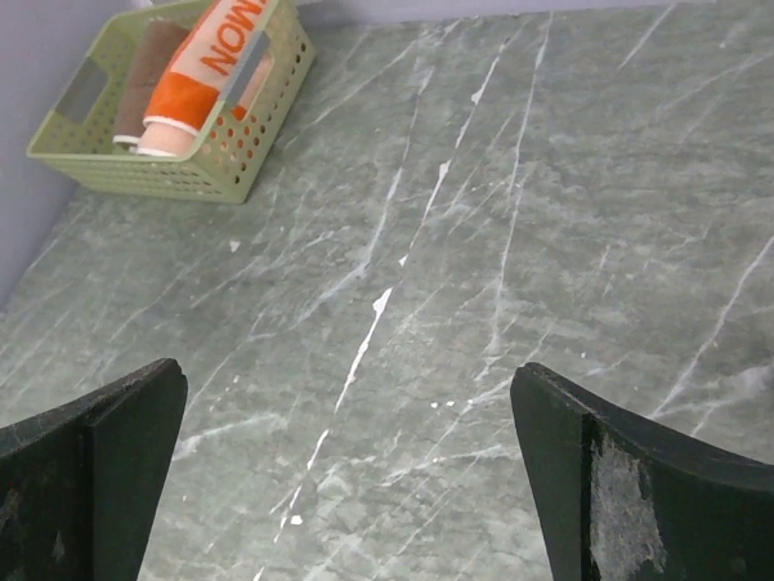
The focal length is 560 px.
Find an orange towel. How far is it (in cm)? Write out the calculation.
Position in the image: (207, 54)
Endpoints: (173, 58), (223, 87)
Apparent span = √((223 - 173)² + (87 - 58)²) = 58 px
Physical span ≈ 5.5 cm
Distance = focal length · physical span / apparent span = 560 · 5.5 / 58 = 53.1 cm
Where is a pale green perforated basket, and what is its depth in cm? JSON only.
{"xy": [211, 177], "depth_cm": 49.9}
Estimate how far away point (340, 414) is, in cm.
39.4
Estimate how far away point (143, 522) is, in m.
0.123
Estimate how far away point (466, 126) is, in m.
0.451
